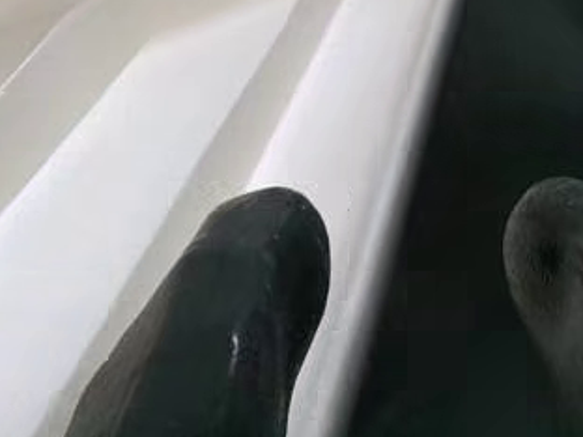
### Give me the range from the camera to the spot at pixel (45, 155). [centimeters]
Approximately 21.5 cm.

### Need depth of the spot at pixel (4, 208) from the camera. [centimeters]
Approximately 19.5 cm.

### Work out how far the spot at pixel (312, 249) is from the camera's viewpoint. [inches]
Approximately 3.5 in.

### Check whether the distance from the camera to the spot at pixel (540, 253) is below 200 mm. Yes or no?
Yes.

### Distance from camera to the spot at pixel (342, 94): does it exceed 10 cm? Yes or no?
Yes.

